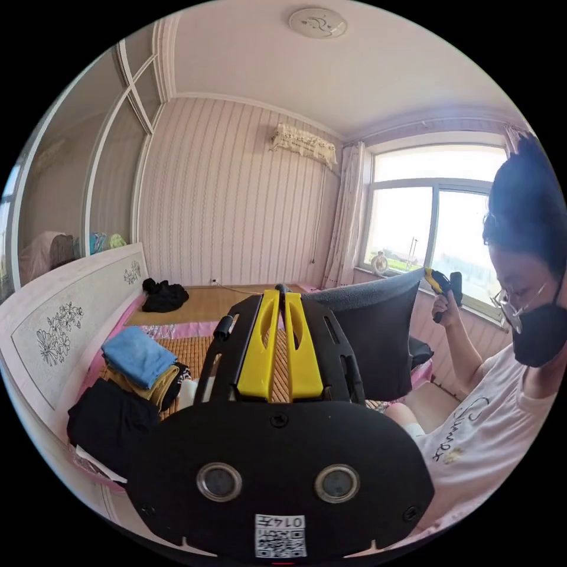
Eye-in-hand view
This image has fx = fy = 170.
Point (299, 387) appears at a camera distance of 6.1cm.
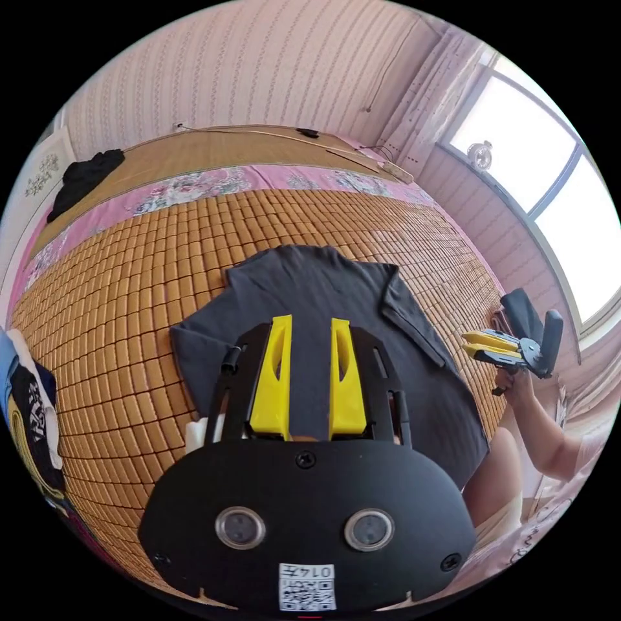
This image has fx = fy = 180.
Point (176, 212) appears at a camera distance of 34.0cm.
